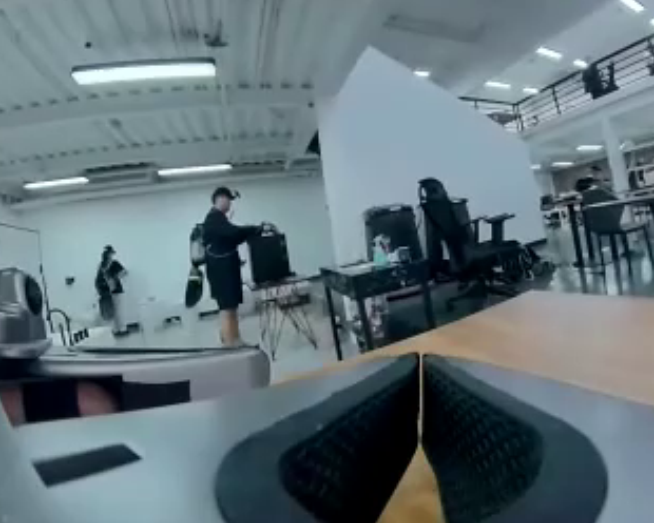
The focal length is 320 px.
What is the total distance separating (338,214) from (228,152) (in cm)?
249.6

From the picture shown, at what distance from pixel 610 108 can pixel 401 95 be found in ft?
13.04

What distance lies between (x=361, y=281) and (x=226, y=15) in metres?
2.21

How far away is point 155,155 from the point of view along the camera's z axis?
4664mm

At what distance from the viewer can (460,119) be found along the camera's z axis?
4143 millimetres

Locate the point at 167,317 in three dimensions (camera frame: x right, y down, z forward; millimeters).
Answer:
(-2780, 1003, 5679)

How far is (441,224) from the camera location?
2199 mm

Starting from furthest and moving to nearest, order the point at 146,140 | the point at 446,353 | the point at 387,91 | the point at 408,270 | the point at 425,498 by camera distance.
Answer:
the point at 146,140
the point at 387,91
the point at 408,270
the point at 446,353
the point at 425,498

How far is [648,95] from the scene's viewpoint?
2.99 metres

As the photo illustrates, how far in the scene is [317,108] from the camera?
3.33m

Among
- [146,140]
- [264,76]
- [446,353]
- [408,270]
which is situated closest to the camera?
[446,353]

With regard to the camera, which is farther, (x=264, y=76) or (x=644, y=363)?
(x=264, y=76)

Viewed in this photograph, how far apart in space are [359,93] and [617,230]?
3163 mm

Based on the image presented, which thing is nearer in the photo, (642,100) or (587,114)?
(642,100)

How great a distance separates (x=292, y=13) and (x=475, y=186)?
326.0 centimetres

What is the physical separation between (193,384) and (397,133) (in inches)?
157.09

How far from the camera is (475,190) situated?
4.06m

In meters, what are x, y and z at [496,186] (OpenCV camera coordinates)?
(2.535, -1.101, 4.243)

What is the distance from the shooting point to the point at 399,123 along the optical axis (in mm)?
3704

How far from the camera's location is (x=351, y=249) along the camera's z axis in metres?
3.39

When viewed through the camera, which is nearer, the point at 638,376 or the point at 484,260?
the point at 638,376

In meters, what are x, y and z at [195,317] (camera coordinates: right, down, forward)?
(-2.352, 1.012, 5.870)

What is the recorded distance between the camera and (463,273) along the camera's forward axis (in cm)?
220.1
